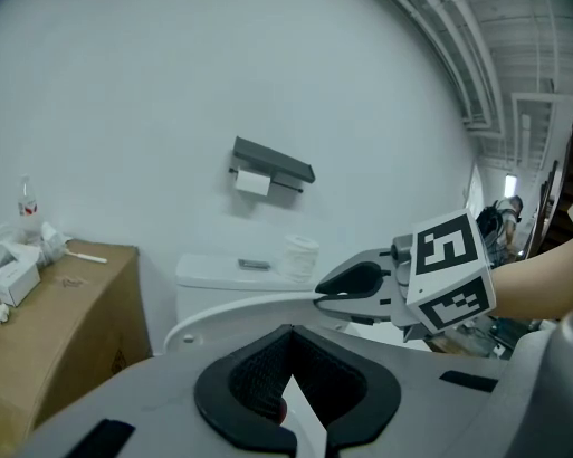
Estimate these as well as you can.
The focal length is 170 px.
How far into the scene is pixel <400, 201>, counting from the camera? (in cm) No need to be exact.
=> About 96 cm.
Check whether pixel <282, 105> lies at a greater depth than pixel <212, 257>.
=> Yes.
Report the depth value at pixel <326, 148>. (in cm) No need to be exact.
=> About 66 cm.
